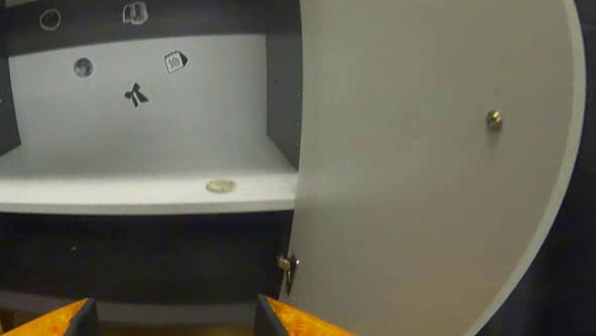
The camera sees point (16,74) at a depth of forty-one centimetres.
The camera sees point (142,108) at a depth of fifty-three centimetres.
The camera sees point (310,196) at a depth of thirty-one centimetres.
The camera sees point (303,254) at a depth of thirty-two centimetres.
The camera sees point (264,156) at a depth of forty-seven centimetres.
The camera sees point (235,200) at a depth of thirty-two centimetres.
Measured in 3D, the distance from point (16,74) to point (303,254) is sixty-one centimetres.
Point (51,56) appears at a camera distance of forty-three centimetres.
